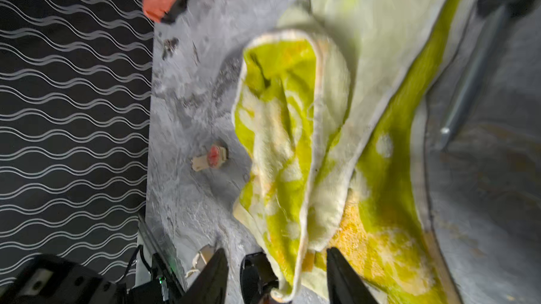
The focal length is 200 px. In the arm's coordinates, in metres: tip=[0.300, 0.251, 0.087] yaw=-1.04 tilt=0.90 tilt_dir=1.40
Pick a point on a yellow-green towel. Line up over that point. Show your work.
Yellow-green towel: pixel (310, 133)
Spot straight below the gripper: (353, 223)
Error right in the picture ≈ -0.020 m
Error up in the picture ≈ 0.064 m
Picture right, in the arm's axes = (cos(yaw), sin(yaw)) = (cos(-1.04), sin(-1.04)) = (0.506, -0.862)
Picture up, in the arm's axes = (-sin(yaw), cos(yaw)) = (0.862, 0.506)
Move = error right × picture right + error up × picture up = -0.020 × (0.506, -0.862) + 0.064 × (0.862, 0.506) = (0.045, 0.050) m
Goal = tip + move = (0.300, 0.251) + (0.045, 0.050) = (0.345, 0.301) m
Distance to move = √(0.045² + 0.050²) = 0.067 m
Already lined up (within 0.02 m)? 0.067 ≥ 0.02, so no
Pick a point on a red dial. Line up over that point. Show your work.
Red dial: pixel (214, 156)
Spot straight below the gripper: (353, 223)
Error right in the picture ≈ -0.191 m
Error up in the picture ≈ 0.050 m
Picture right, in the arm's axes = (cos(yaw), sin(yaw)) = (cos(-1.04), sin(-1.04)) = (0.506, -0.862)
Picture up, in the arm's axes = (-sin(yaw), cos(yaw)) = (0.862, 0.506)
Move = error right × picture right + error up × picture up = -0.191 × (0.506, -0.862) + 0.050 × (0.862, 0.506) = (-0.054, 0.190) m
Goal = tip + move = (0.300, 0.251) + (-0.054, 0.190) = (0.246, 0.441) m
Distance to move = √((-0.054)² + 0.190²) = 0.198 m
Already lined up (within 0.02 m)? 0.198 ≥ 0.02, so no
